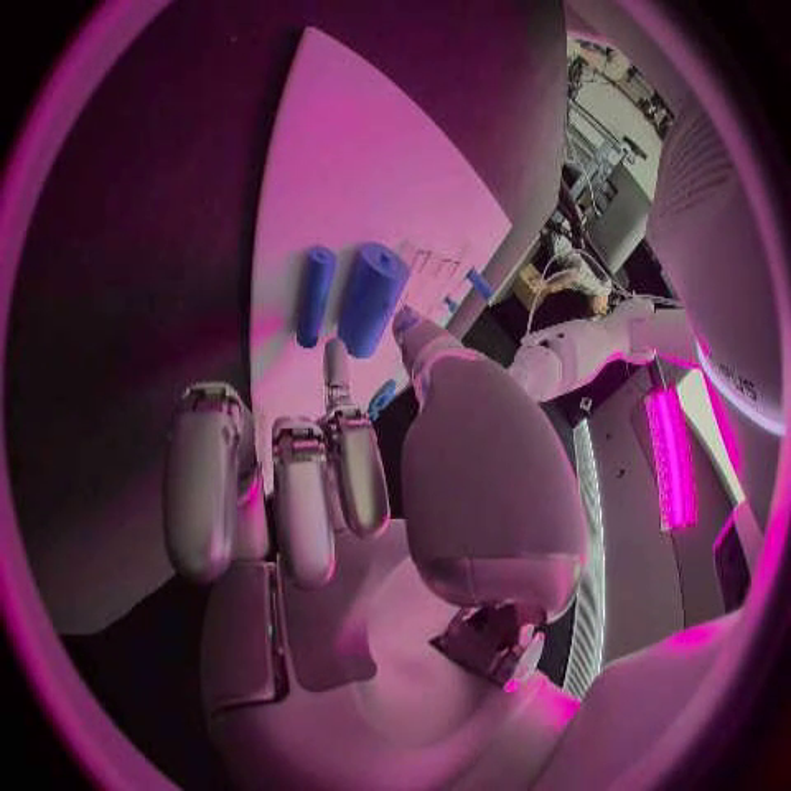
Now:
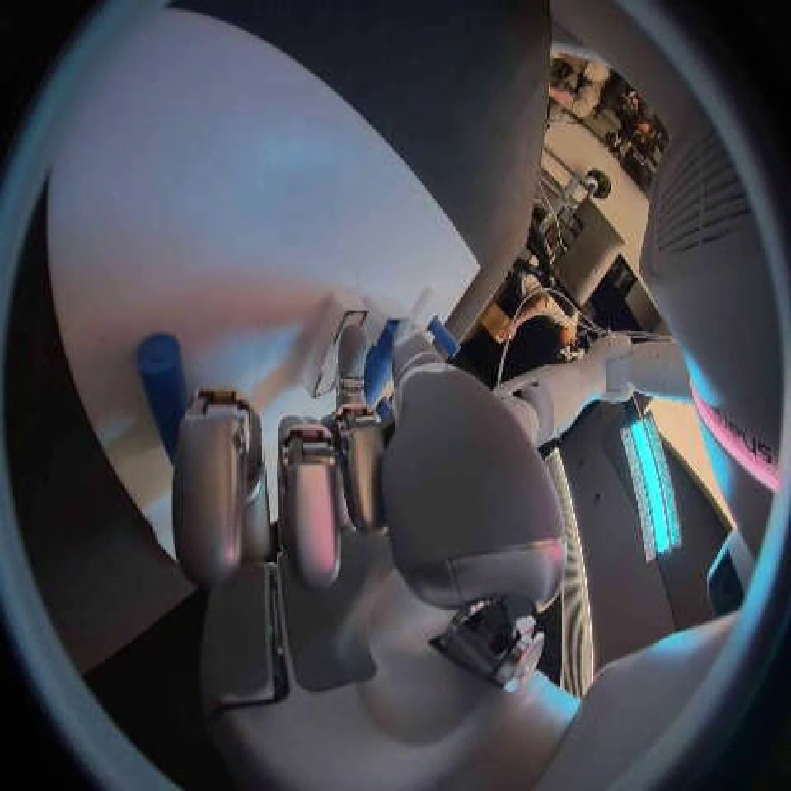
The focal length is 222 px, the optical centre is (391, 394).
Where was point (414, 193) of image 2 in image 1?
[460, 165]
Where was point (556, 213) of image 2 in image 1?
[589, 176]
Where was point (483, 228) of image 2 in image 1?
[513, 190]
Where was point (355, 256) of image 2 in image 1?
[420, 210]
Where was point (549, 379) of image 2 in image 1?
[575, 333]
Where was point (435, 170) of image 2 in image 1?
[476, 148]
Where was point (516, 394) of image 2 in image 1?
[543, 344]
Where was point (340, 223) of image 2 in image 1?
[414, 186]
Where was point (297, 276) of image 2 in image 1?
[386, 220]
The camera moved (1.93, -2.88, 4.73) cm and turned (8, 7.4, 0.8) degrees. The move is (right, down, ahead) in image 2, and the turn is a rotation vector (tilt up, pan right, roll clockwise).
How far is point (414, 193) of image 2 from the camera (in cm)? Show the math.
Same point in image 1: (460, 165)
Lens distortion: too large to triangulate
Depth by eye ≈ 10.5 cm
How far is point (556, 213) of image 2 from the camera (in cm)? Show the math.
Same point in image 1: (589, 176)
Lens distortion: too large to triangulate
Depth by eye ≈ 98.7 cm
